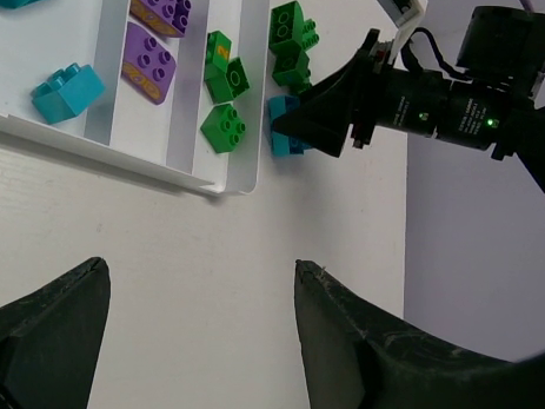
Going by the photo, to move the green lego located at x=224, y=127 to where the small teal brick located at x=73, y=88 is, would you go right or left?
Left.

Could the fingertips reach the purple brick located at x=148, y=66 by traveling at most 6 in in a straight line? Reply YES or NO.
NO.

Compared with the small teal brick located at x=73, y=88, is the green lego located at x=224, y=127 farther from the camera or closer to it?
Farther.

